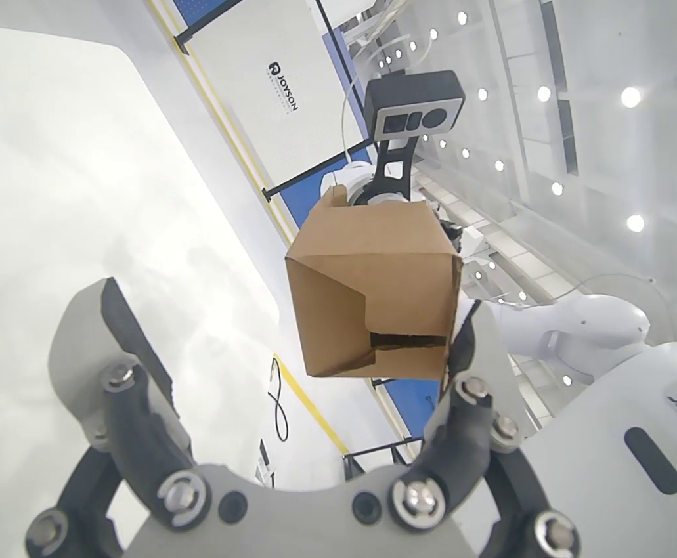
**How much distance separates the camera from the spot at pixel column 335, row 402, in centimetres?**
The camera is 268.5 cm from the spot at pixel column 335, row 402.

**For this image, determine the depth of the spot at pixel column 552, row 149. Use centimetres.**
Somewhere near 491.3 cm.

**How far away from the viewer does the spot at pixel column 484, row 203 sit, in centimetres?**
Close to 659.6 cm.

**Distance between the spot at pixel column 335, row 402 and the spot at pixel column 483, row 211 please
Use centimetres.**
Looks like 540.2 cm.

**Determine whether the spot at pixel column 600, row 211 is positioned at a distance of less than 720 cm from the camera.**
Yep

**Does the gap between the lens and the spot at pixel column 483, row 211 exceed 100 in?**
Yep

